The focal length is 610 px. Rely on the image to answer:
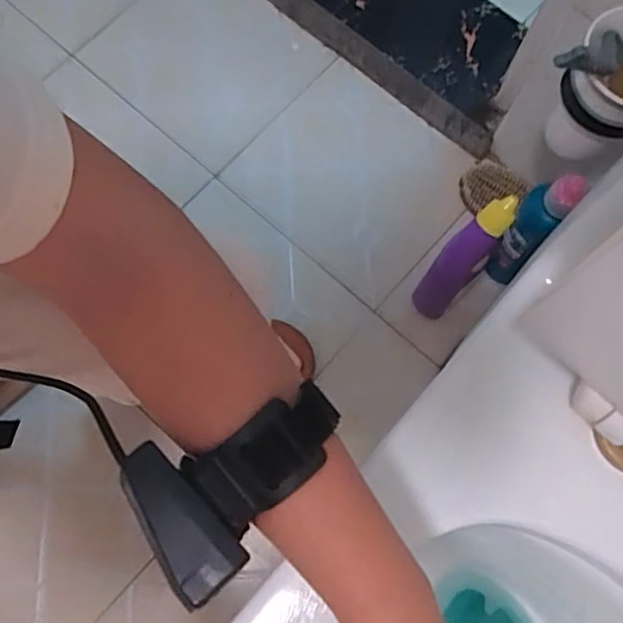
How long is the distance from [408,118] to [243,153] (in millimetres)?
246

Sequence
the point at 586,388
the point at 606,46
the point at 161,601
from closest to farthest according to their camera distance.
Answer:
the point at 586,388, the point at 606,46, the point at 161,601

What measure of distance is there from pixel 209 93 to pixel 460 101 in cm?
36.4

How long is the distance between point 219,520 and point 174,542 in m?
0.021

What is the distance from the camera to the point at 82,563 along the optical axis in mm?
735

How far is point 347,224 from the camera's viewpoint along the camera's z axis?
2.943 ft

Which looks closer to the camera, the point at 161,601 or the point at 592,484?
the point at 592,484

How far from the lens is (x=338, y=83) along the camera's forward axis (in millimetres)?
881

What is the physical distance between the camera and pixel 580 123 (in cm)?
57.8

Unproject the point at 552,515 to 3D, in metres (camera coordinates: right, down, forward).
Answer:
(0.148, 0.125, 0.375)

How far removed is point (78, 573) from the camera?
0.733 metres

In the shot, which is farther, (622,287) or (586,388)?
(586,388)

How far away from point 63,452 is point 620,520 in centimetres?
60.6

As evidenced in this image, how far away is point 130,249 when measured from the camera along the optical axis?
0.859ft

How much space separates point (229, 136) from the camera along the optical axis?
0.904 meters

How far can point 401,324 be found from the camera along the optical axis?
0.817 m

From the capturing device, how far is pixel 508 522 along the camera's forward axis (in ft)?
1.243

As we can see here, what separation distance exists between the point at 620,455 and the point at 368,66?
2.202 ft

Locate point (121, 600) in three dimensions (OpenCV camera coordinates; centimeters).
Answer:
(-22.7, 34.5, 72.9)

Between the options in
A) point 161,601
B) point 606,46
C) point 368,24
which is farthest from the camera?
point 368,24

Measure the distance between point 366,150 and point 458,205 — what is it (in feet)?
0.497

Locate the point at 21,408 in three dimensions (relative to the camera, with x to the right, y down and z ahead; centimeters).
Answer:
(-34.1, 11.5, 71.9)
